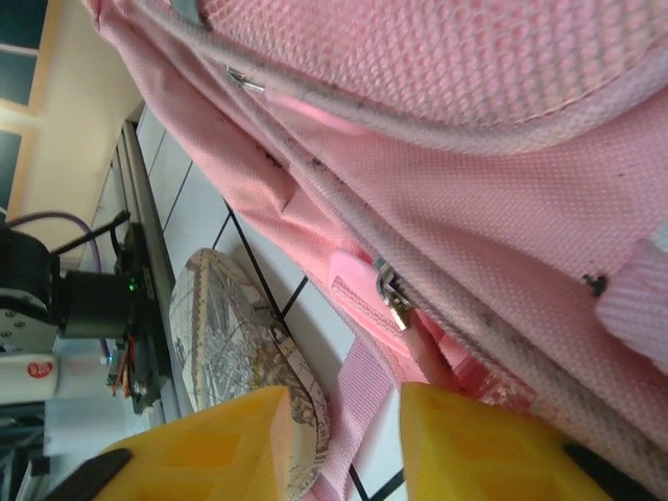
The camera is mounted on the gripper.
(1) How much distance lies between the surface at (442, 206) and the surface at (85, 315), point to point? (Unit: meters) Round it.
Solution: 0.36 m
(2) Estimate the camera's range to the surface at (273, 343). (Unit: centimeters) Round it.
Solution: 20 cm
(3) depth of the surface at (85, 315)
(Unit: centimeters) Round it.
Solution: 35 cm
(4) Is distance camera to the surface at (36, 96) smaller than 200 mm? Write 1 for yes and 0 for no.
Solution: 0
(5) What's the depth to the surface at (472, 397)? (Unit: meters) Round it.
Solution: 0.09 m
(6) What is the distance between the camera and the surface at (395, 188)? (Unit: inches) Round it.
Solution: 3 in
